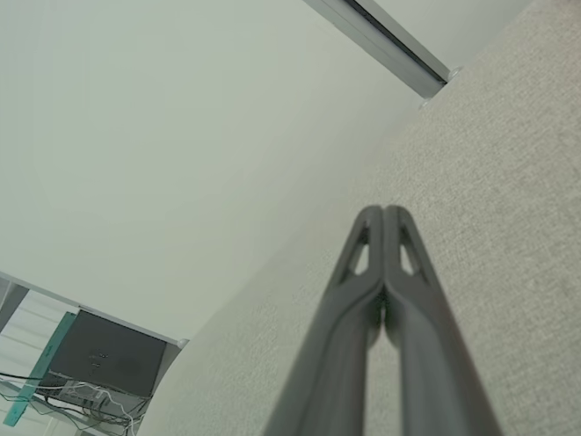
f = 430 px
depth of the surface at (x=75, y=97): 79.6 centimeters.
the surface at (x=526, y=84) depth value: 25.7 centimeters.
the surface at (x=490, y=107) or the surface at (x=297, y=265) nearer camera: The surface at (x=490, y=107).
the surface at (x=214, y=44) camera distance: 68.7 centimeters.
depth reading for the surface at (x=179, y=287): 112.9 centimeters.
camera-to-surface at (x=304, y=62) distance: 67.9 centimeters.
